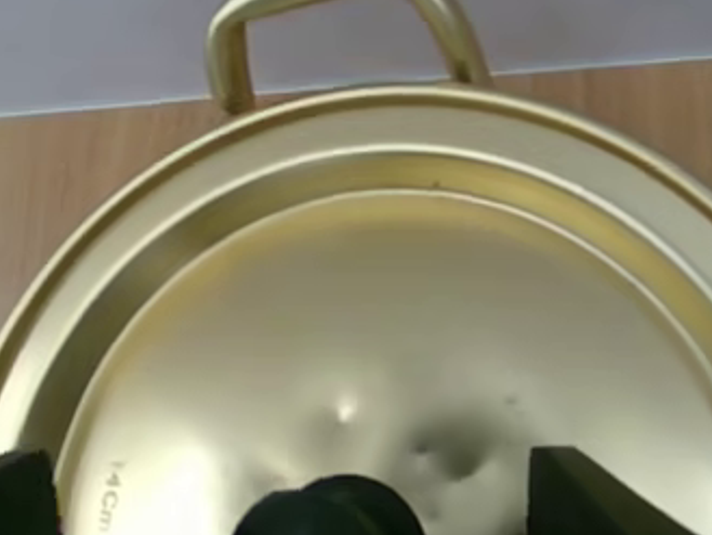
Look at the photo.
point (141,81) depth value (centimeters) = 25.7
point (193,193) depth value (centimeters) = 16.9
point (412,237) depth value (centimeters) = 15.8
point (455,248) depth value (centimeters) = 15.5
point (431,533) depth value (centimeters) = 14.2
point (180,520) depth value (centimeters) = 15.6
range to point (217,371) (centimeters) = 16.2
